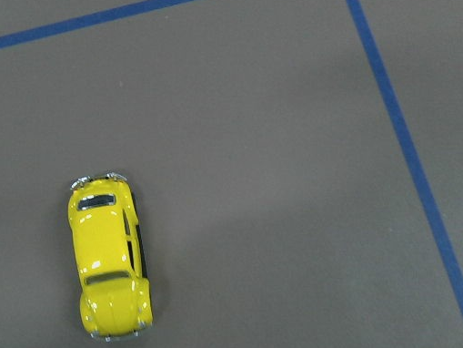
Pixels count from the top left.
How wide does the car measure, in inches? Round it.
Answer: Around 2 inches
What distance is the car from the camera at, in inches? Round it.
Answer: Around 11 inches
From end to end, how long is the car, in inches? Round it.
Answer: Around 5 inches
